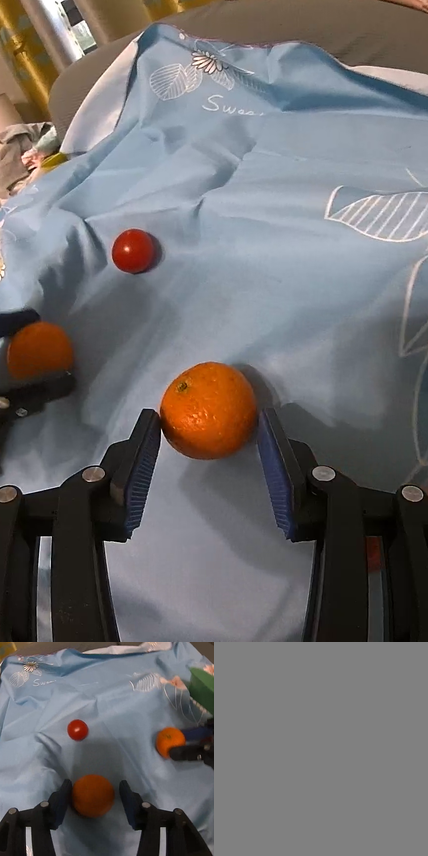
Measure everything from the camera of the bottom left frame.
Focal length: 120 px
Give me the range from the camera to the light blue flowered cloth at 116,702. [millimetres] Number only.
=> 192
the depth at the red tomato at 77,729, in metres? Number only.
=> 0.156
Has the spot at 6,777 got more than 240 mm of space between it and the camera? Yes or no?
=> No
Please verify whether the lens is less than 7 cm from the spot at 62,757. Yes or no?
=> No
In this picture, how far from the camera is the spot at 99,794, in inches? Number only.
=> 3.7
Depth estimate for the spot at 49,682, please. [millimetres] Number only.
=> 320
